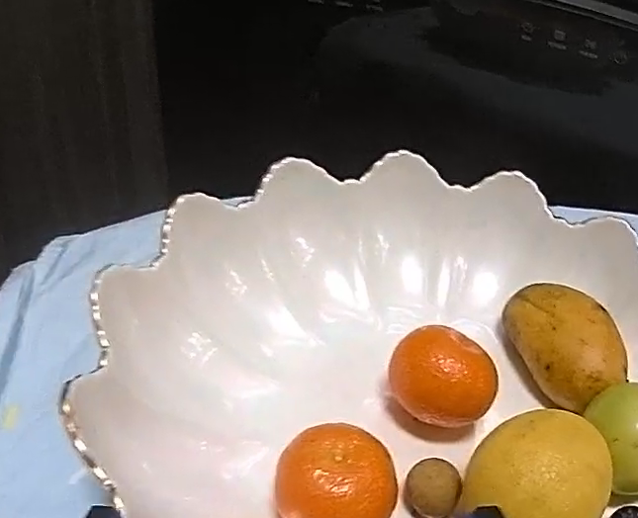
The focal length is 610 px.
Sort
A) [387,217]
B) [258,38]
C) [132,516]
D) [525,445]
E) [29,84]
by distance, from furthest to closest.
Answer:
[258,38] > [29,84] > [387,217] > [525,445] > [132,516]

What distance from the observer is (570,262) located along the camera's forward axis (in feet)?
0.992

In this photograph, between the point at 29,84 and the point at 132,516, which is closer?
the point at 132,516

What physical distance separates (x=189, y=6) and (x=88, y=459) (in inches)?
19.85

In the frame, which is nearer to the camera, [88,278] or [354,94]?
[88,278]

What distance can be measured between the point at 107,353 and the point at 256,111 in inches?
17.25

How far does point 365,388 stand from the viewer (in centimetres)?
27.5

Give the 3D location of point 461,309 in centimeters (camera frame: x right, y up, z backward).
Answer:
(7.4, -2.5, -31.1)

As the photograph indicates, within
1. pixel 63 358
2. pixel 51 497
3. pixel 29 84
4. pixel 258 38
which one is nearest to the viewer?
pixel 51 497

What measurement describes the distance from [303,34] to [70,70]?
8.86 inches

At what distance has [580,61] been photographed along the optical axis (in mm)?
468

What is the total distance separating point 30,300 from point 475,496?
0.249 m

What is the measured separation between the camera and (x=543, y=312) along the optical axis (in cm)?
27.5

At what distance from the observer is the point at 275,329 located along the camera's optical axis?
280 millimetres

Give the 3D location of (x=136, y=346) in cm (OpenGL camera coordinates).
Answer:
(-7.0, -3.2, -22.3)

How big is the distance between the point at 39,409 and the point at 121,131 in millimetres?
463

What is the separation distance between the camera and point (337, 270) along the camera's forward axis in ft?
0.997

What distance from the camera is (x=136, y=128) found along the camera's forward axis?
653 millimetres

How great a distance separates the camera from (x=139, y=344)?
0.225 metres

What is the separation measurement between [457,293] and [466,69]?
277mm

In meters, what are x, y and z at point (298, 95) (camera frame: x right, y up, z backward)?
(-0.019, 0.161, -0.581)

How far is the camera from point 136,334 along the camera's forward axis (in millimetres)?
226

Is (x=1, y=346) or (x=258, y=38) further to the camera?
(x=258, y=38)
